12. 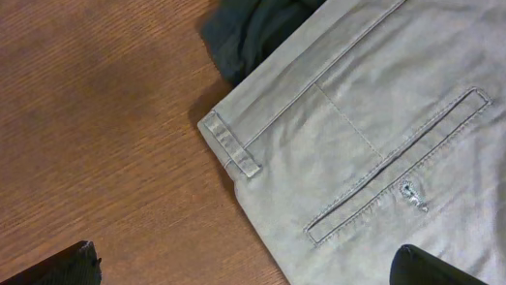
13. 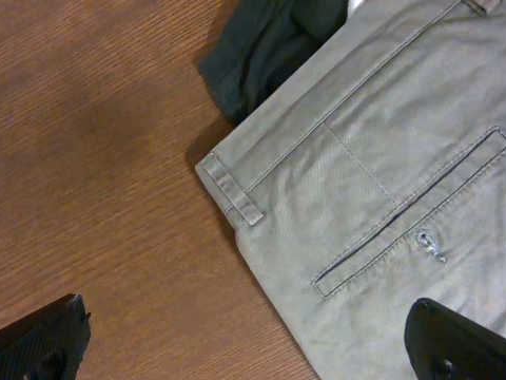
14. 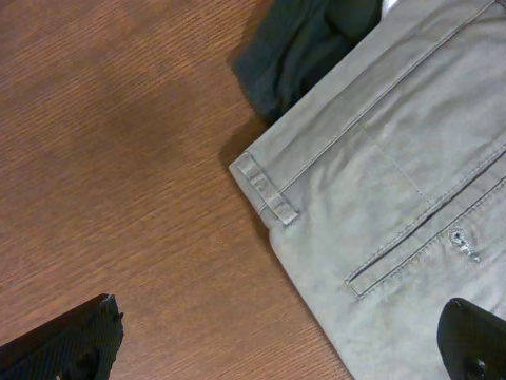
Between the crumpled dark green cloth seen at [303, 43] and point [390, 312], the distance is 7 inches.
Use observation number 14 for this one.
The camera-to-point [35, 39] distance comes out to 10 inches.
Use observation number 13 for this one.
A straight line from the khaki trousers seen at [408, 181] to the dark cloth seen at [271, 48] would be 5 inches long.
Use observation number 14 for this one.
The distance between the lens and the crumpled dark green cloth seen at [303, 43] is 9 inches.
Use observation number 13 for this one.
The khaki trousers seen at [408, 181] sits 8 inches from the camera.
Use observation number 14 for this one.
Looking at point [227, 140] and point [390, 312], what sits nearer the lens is point [390, 312].
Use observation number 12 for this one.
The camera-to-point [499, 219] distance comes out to 8 inches.
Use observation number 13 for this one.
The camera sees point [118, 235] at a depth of 9 inches.
